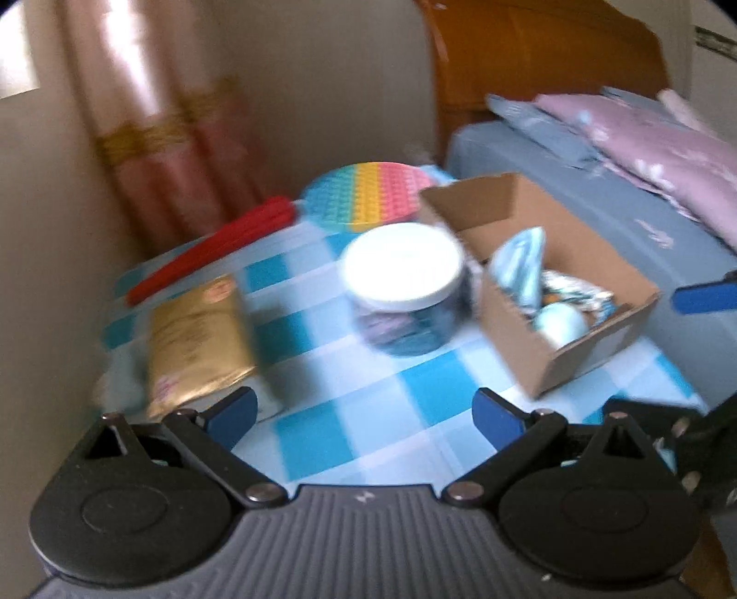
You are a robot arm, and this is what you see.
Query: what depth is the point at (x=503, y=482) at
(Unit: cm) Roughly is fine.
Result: 6 centimeters
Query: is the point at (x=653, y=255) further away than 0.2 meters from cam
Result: yes
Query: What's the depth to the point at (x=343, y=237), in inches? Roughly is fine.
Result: 17 inches
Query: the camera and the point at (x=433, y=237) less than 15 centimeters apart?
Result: no
